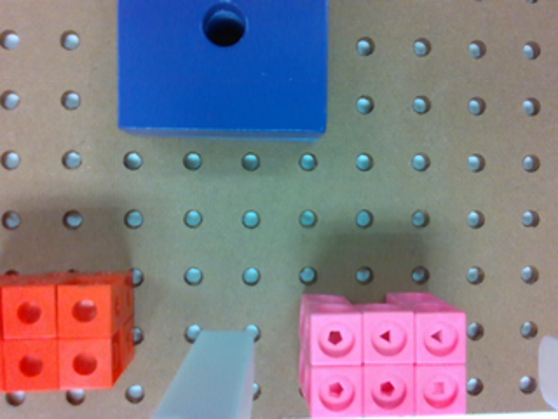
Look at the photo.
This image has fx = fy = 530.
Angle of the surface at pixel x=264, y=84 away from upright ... 89 degrees
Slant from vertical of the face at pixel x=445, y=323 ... 73 degrees
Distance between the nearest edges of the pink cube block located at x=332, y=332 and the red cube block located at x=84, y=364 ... 6.9 centimetres
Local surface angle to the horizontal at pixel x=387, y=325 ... 23 degrees
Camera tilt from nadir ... 4 degrees
